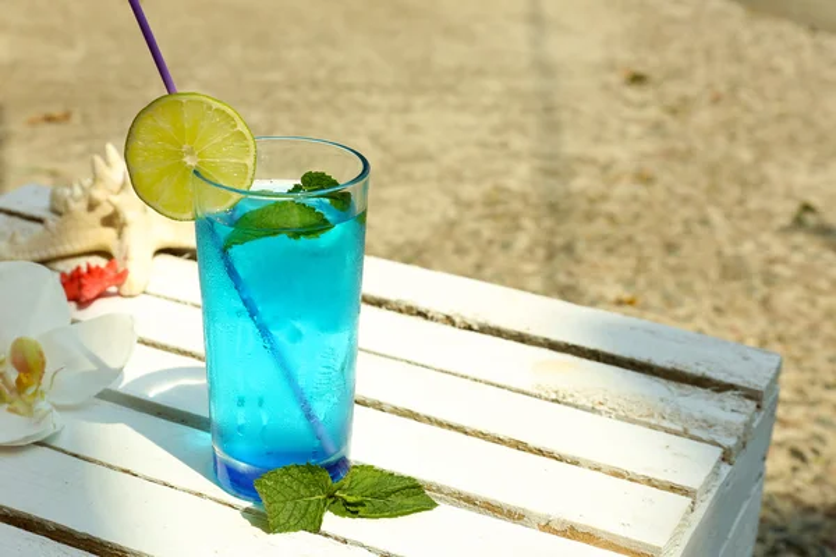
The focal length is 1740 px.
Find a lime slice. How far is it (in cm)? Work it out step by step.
Pixel: (188, 151)
Edge pixels: (126, 162), (254, 145)
Apparent span = sqrt((254 - 126)^2 + (162 - 145)^2) = 129 px
Actual span ≈ 5.1 cm
Distance = focal length * actual span / apparent span = 1740 * 5.1 / 129 = 68.8 cm
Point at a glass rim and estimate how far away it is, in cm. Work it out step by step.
Pixel: (296, 194)
Edge pixels: (197, 177), (368, 163)
Apparent span = sqrt((368 - 197)^2 + (177 - 163)^2) = 172 px
Actual span ≈ 6.8 cm
Distance = focal length * actual span / apparent span = 1740 * 6.8 / 172 = 68.8 cm
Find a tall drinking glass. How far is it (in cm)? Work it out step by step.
Pixel: (282, 308)
Edge pixels: (257, 500), (293, 138)
Apparent span = sqrt((293 - 257)^2 + (500 - 138)^2) = 364 px
Actual span ≈ 14.5 cm
Distance = focal length * actual span / apparent span = 1740 * 14.5 / 364 = 69.3 cm
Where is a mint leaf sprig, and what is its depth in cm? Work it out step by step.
Pixel: (339, 499)
Edge pixels: (261, 497), (435, 501)
Apparent span = sqrt((435 - 261)^2 + (501 - 497)^2) = 174 px
Actual span ≈ 7.1 cm
Distance = focal length * actual span / apparent span = 1740 * 7.1 / 174 = 71.0 cm
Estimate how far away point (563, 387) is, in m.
0.820
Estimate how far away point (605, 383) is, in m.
0.827
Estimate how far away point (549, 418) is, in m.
0.791
